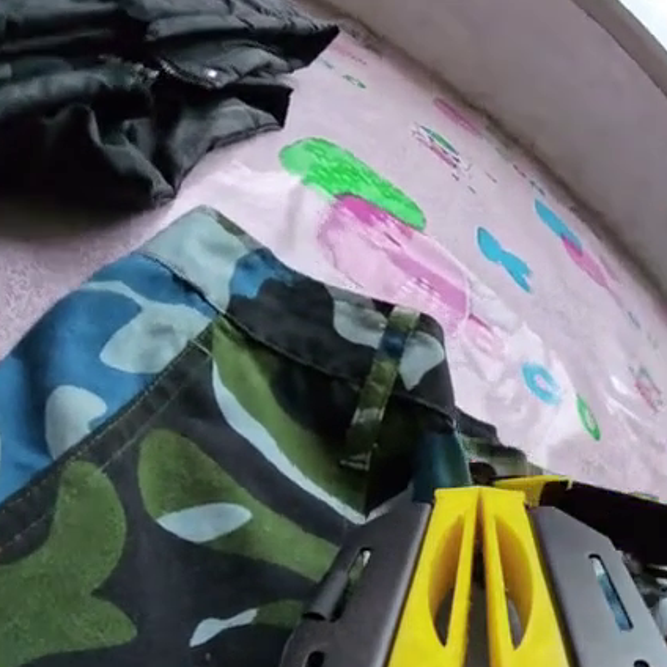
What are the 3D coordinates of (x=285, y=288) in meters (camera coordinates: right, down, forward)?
(-0.028, -0.027, 0.270)

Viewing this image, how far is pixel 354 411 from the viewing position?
22.9cm

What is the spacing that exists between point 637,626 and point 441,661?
0.039 meters

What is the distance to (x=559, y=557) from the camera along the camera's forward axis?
75 millimetres

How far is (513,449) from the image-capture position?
29.7cm

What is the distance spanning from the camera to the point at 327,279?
0.343m

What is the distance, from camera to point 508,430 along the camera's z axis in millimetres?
333

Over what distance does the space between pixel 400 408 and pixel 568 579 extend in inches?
6.51

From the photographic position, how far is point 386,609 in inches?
2.83

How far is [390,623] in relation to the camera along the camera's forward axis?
0.068 m

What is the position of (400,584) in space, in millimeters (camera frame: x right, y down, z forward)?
(12, 49, 78)

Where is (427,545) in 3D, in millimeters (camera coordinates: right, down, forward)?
(20, 46, 89)

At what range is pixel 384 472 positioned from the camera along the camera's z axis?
0.218 meters

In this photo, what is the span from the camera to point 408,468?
8.77 inches
